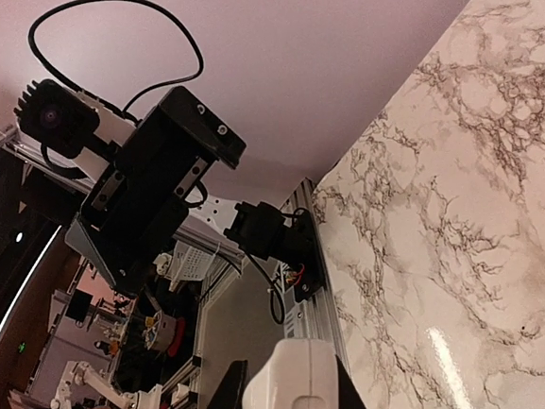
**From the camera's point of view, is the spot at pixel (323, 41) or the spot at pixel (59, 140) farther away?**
The spot at pixel (323, 41).

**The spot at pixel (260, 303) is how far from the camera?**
Approx. 0.662 metres.

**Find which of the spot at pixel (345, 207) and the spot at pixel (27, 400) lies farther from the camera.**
The spot at pixel (27, 400).

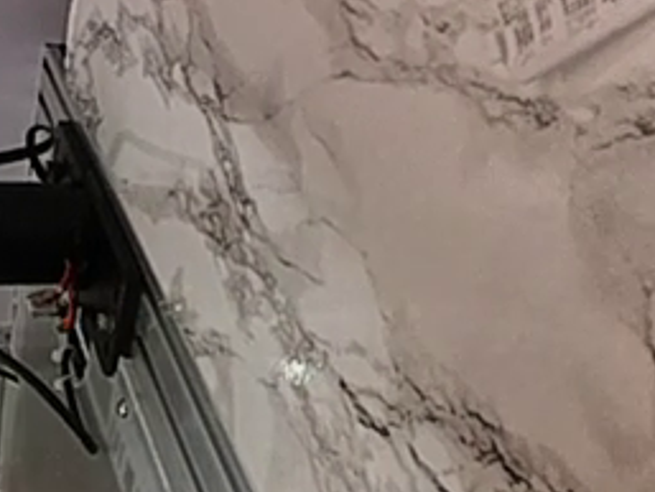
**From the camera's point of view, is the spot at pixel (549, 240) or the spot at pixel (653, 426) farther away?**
The spot at pixel (549, 240).

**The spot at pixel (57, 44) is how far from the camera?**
Approx. 0.653 metres.

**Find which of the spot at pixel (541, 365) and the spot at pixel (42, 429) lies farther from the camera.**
The spot at pixel (42, 429).

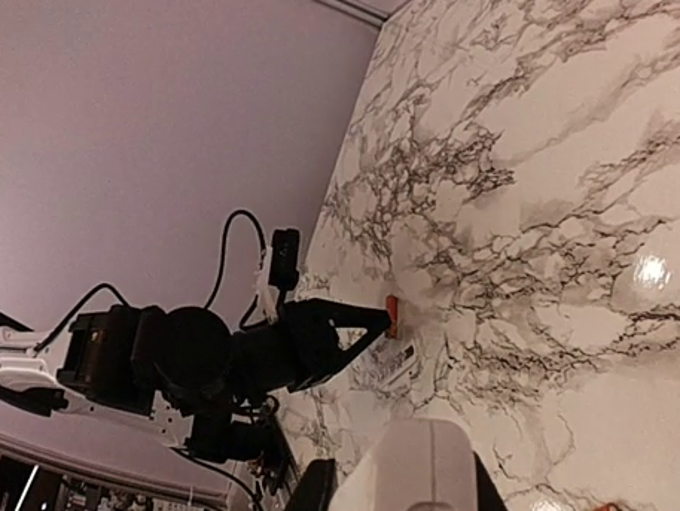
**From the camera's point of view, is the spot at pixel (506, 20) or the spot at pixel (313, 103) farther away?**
The spot at pixel (313, 103).

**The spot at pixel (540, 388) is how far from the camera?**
Approx. 0.282 metres.

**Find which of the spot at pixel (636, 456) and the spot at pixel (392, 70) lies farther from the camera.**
The spot at pixel (392, 70).

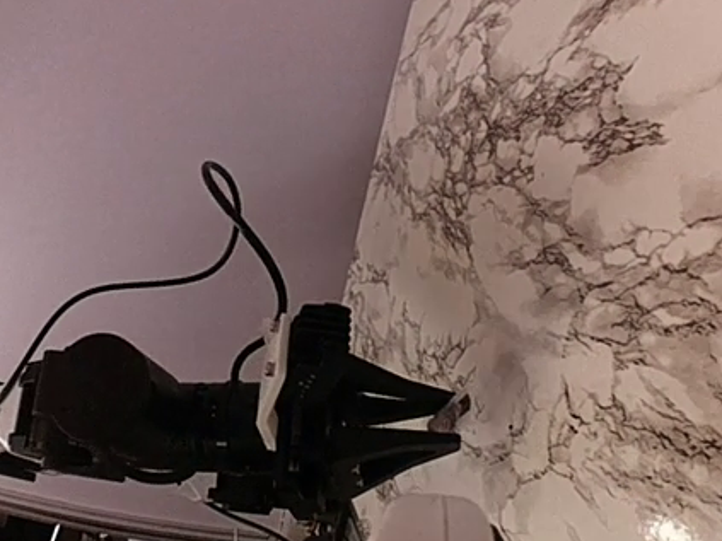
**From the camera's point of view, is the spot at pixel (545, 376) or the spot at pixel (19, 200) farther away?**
The spot at pixel (19, 200).

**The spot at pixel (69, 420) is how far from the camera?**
Approx. 0.260 metres.

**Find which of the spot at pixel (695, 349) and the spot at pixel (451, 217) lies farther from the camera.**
The spot at pixel (451, 217).

